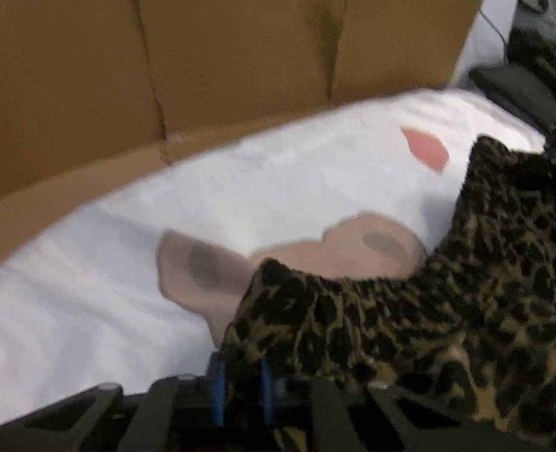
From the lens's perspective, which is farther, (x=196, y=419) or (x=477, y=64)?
(x=477, y=64)

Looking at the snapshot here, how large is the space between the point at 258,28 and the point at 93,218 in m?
0.24

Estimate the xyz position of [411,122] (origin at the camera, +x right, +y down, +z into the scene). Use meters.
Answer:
(0.161, -0.127, 0.399)

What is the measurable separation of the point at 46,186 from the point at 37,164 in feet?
0.08

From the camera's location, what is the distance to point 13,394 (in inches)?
5.60

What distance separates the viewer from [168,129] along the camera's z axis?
34.4 centimetres

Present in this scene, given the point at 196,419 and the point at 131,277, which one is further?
the point at 131,277

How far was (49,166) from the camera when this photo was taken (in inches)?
11.81

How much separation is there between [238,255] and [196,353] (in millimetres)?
74

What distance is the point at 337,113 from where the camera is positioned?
0.39 m

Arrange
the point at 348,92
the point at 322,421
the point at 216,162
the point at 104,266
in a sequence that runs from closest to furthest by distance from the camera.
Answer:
1. the point at 322,421
2. the point at 104,266
3. the point at 216,162
4. the point at 348,92

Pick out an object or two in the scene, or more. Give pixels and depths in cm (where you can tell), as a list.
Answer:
- white bedsheet (88, 274): 20.6 cm
- leopard-print garment (462, 303)
- brown cardboard wall (146, 56): 28.3 cm

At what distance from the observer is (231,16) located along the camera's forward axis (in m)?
0.30

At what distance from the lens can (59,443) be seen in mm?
53

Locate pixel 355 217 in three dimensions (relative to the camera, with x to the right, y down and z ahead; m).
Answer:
(0.061, -0.008, 0.281)

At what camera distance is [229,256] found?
0.783ft

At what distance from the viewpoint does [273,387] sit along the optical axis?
0.10 metres

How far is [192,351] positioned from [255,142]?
0.669ft
